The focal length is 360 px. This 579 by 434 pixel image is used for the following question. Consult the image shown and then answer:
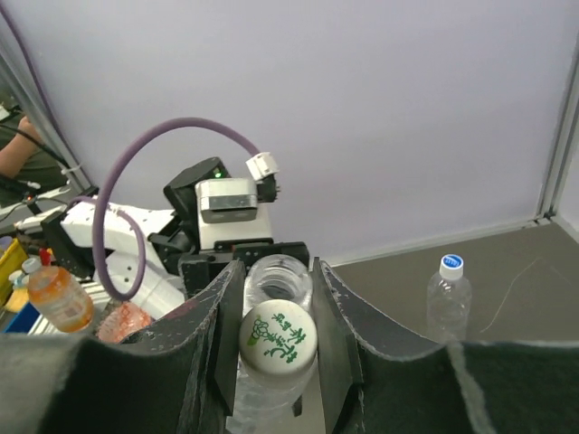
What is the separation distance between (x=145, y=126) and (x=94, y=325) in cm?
50.0

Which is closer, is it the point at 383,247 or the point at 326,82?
the point at 326,82

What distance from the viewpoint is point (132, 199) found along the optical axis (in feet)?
2.62

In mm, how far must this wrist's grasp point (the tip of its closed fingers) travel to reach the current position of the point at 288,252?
128

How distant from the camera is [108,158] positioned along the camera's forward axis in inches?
28.98

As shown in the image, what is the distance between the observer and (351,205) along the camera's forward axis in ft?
2.74

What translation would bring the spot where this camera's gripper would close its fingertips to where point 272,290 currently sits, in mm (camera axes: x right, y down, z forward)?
(-6, 20, 51)

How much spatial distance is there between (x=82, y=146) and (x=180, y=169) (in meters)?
0.20

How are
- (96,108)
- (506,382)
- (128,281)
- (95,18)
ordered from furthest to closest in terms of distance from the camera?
(96,108) > (95,18) > (128,281) > (506,382)

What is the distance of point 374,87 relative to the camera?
0.67m

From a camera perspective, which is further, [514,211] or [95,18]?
[514,211]

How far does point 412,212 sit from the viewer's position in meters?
0.85

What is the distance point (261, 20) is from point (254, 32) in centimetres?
2.2

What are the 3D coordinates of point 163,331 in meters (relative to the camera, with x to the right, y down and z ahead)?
(-0.028, 0.024, 0.077)

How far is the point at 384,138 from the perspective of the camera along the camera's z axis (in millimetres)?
737

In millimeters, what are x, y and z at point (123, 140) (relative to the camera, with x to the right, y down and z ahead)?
(-336, -161, 714)

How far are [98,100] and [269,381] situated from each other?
0.71 metres

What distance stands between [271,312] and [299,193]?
0.69 m

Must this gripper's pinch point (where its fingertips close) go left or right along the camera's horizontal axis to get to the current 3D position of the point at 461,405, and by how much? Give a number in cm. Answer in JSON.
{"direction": "right", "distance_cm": 2.1}

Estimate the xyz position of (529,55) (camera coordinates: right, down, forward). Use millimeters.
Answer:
(445, -304, 648)

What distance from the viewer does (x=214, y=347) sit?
0.08 m

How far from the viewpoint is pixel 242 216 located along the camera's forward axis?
26.7 cm

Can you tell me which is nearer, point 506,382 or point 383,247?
point 506,382

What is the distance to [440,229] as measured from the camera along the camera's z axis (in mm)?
886

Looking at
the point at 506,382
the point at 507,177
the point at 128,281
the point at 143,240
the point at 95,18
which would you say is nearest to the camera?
the point at 506,382

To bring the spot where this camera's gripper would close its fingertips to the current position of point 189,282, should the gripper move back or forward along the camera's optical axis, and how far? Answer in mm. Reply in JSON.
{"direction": "forward", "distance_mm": 119}

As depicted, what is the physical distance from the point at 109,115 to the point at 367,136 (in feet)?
1.69
